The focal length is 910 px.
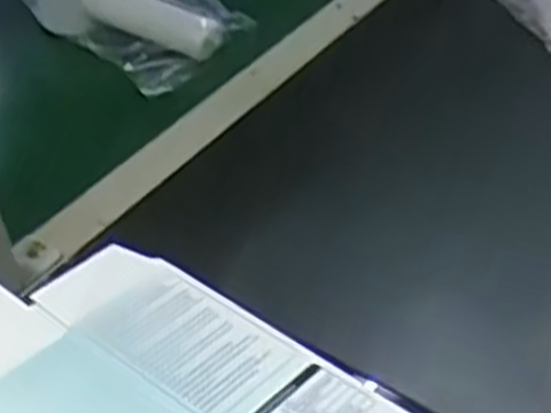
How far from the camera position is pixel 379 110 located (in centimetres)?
81.2

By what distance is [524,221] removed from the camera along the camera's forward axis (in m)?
0.793

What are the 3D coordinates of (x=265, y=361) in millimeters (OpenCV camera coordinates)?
(-4, 58, 340)

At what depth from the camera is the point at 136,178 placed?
79.4cm

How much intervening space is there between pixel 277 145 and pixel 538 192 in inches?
8.48

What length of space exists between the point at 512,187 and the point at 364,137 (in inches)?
5.13

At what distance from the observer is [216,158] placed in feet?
2.491

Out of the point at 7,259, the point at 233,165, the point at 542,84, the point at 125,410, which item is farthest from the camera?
the point at 233,165

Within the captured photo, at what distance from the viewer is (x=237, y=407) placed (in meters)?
0.321

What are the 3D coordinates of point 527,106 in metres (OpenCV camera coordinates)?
(0.187, -0.075, 0.699)

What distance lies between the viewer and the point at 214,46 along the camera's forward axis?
660 mm

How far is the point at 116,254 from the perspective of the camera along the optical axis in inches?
14.98

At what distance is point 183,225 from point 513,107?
0.995 feet

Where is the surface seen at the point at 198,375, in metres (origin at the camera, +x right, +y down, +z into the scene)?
(-0.029, 0.062, 0.333)

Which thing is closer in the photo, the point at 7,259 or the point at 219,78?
the point at 7,259

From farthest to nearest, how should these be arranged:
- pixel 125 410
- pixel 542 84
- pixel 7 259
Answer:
pixel 542 84, pixel 7 259, pixel 125 410

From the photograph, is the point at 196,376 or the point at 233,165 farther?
the point at 233,165

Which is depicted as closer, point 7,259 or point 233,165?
point 7,259

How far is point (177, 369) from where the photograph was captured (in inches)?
13.14

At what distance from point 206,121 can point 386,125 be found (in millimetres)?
169

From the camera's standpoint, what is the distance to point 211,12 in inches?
27.54

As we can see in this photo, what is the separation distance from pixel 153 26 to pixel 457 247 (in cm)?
34.2

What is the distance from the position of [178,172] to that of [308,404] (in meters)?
0.476
